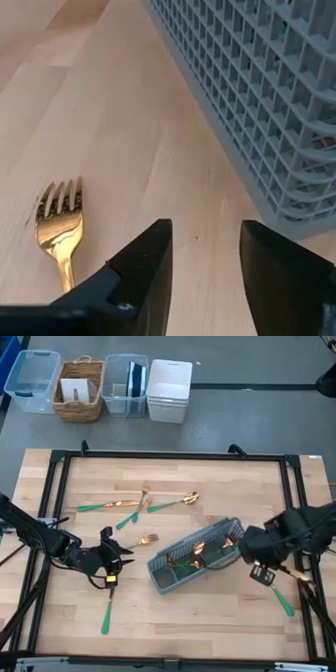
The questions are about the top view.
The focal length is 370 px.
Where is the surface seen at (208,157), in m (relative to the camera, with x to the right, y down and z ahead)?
(0.027, -0.007, 0.250)

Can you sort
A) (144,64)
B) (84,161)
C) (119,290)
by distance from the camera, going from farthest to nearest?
(144,64) > (84,161) > (119,290)

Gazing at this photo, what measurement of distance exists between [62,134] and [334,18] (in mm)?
202

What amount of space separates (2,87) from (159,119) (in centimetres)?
13.9

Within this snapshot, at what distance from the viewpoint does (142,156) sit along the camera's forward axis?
253 mm

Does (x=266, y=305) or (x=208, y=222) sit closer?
(x=266, y=305)

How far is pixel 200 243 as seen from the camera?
0.691 ft

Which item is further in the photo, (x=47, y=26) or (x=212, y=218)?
(x=47, y=26)

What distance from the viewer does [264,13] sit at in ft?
0.488

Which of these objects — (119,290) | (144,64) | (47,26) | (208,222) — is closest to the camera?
(119,290)

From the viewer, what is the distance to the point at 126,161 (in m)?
0.250

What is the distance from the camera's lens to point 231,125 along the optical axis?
22.2cm

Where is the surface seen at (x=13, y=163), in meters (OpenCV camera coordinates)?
(-0.107, -0.003, 0.254)

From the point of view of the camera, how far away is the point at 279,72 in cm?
14.8

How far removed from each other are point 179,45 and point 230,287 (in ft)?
0.595

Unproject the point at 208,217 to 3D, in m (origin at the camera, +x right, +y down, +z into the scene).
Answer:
(0.024, 0.030, 0.221)

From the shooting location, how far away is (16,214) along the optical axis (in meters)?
0.228

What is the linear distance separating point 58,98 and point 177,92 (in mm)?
95

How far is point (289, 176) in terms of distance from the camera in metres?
0.163

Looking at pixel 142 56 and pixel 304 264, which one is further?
pixel 142 56

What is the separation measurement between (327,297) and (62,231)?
0.528 feet

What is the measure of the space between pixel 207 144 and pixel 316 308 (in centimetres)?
20.1

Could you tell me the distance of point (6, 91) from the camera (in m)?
0.303
